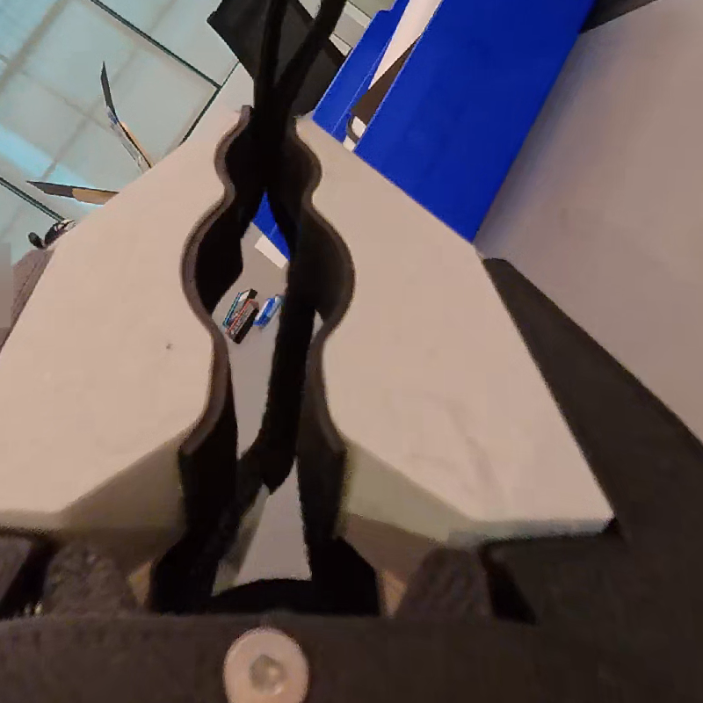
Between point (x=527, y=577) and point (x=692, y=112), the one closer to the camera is point (x=527, y=577).
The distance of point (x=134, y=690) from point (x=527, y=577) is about 3.3 centimetres.
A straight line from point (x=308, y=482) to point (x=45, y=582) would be 3.0 centimetres long.
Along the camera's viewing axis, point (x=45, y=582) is 6.2 centimetres out.
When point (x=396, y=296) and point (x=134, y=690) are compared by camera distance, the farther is point (x=396, y=296).
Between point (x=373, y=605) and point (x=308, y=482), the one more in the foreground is point (x=308, y=482).
